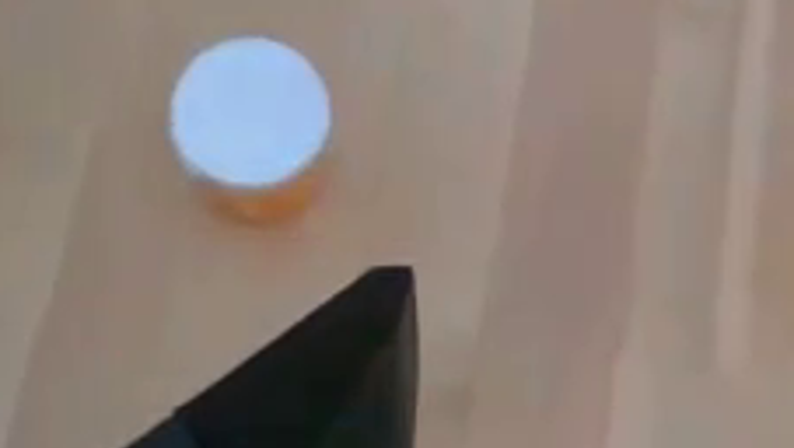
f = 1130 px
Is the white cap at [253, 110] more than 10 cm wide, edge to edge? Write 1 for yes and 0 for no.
0
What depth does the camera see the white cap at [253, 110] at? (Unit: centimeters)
About 32.6 cm.
